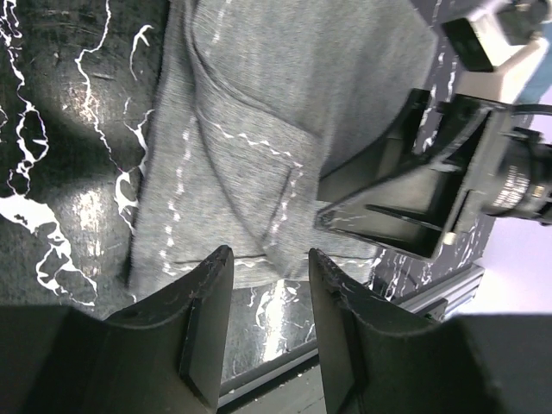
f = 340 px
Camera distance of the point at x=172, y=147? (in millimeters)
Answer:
197 millimeters.
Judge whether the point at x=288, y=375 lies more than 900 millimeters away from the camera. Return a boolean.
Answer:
False
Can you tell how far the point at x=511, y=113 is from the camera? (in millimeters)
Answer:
185 millimeters.
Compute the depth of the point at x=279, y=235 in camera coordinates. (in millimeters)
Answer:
266 millimeters.
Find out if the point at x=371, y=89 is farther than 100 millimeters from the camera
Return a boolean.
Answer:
True
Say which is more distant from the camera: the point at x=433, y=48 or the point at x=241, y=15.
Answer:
The point at x=433, y=48.
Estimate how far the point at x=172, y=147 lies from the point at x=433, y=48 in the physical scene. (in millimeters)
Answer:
290 millimeters.
